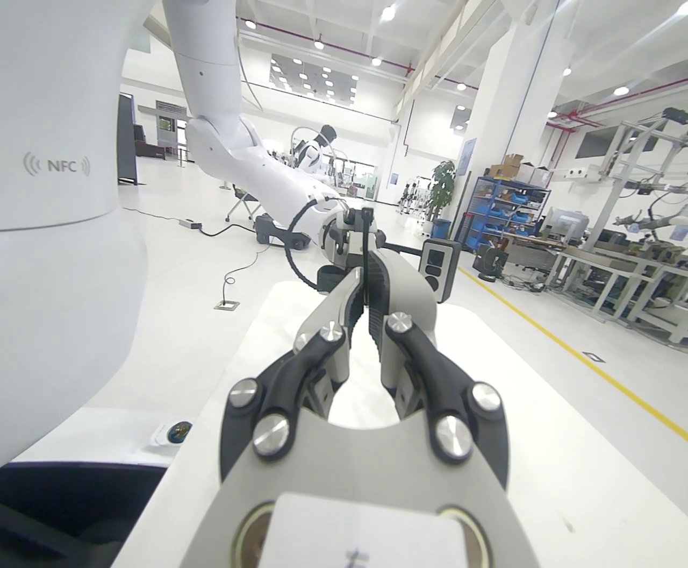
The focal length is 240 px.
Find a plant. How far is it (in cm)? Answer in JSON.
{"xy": [443, 174], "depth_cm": 530.0}
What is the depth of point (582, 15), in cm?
388.9
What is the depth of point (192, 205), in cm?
381.9
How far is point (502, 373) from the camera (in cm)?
47.8
